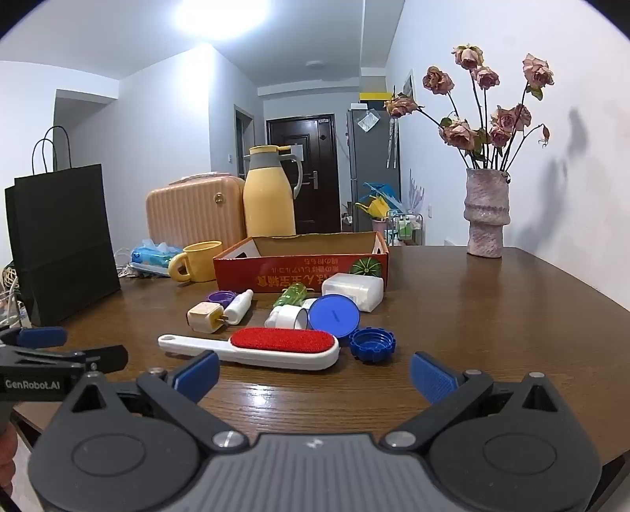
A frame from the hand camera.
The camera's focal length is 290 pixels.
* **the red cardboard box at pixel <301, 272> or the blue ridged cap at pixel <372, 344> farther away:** the red cardboard box
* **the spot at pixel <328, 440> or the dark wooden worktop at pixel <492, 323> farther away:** the dark wooden worktop at pixel <492, 323>
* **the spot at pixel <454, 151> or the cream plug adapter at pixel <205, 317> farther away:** the spot at pixel <454, 151>
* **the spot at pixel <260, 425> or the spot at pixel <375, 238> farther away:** the spot at pixel <375, 238>
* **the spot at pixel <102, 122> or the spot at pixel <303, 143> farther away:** the spot at pixel <303, 143>
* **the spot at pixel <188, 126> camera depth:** 259.6 centimeters
